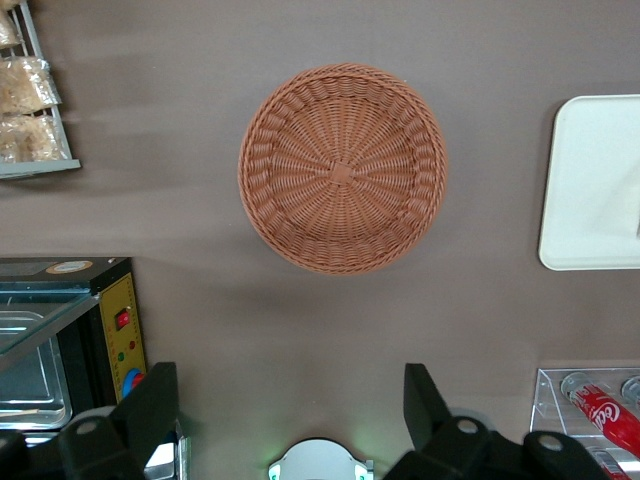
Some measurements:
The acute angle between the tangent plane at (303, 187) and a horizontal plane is 0°.
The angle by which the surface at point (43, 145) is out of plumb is 79°.
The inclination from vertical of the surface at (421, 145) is 33°.
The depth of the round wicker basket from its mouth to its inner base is 46 millimeters.
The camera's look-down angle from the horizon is 76°.
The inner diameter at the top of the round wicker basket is 273 millimeters.
